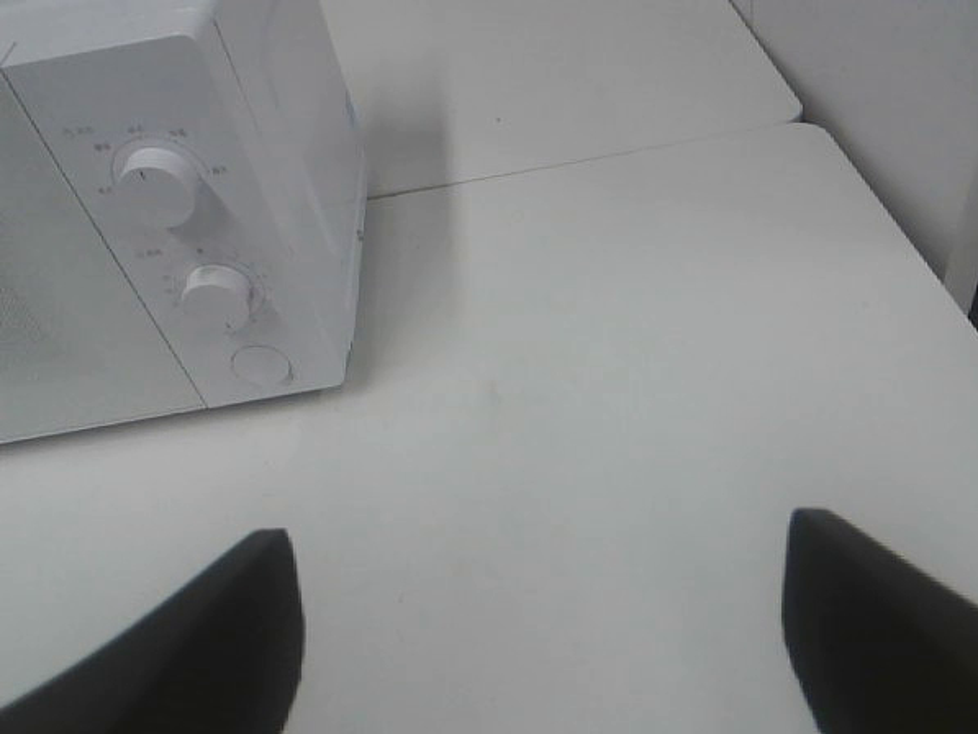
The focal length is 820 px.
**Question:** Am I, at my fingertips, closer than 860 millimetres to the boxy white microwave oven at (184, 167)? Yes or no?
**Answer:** Yes.

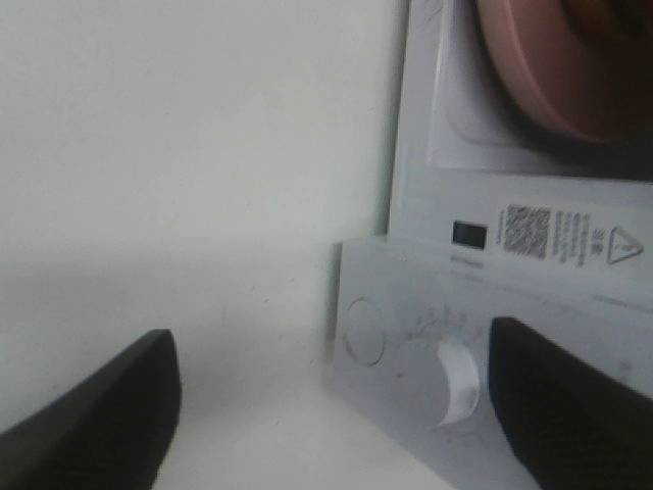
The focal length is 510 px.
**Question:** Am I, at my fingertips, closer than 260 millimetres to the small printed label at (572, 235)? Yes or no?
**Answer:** Yes.

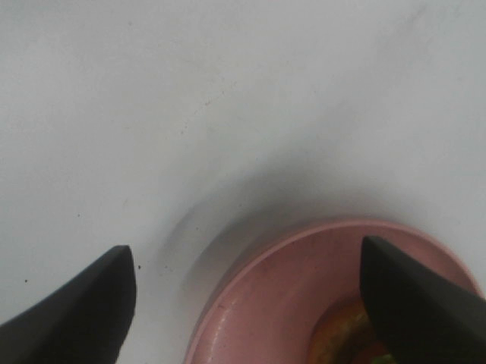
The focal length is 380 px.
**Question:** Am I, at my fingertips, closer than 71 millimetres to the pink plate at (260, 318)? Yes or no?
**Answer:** No.

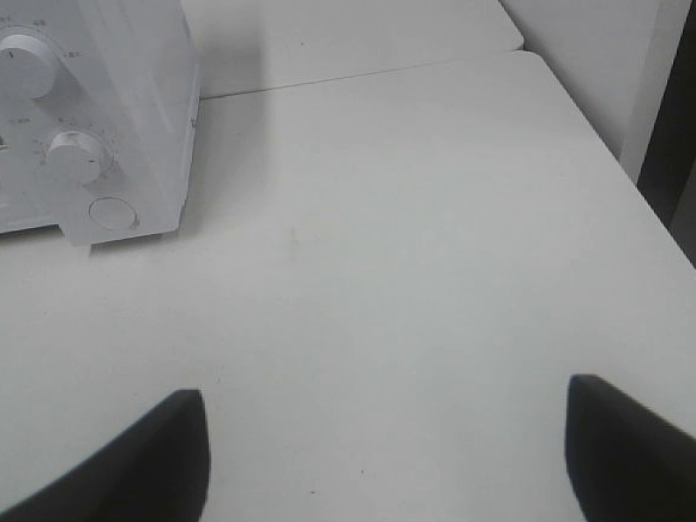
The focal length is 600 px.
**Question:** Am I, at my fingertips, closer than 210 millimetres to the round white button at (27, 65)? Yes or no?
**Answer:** No.

